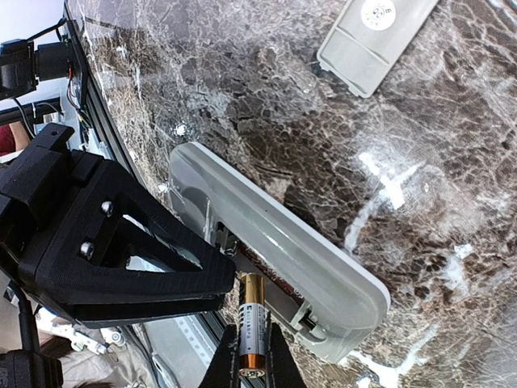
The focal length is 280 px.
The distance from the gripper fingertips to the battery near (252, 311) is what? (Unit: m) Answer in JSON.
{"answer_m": 0.009}
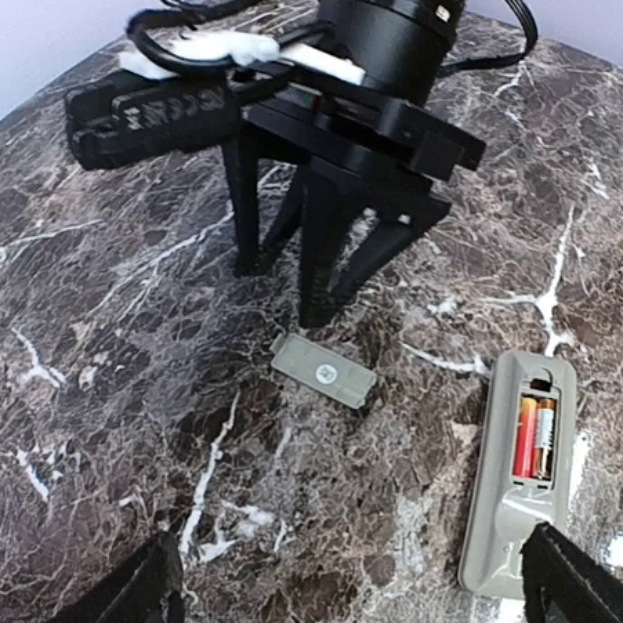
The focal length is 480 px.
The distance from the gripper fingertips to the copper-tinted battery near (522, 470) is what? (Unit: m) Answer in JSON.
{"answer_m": 0.148}
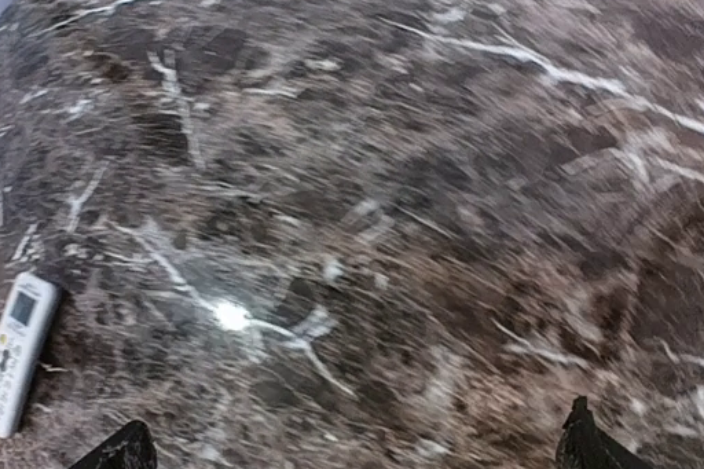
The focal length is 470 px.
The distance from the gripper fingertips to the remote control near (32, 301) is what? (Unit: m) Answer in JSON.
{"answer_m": 0.319}
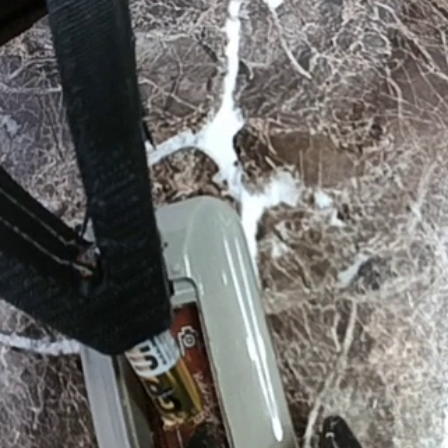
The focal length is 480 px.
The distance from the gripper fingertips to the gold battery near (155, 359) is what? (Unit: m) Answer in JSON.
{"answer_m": 0.031}
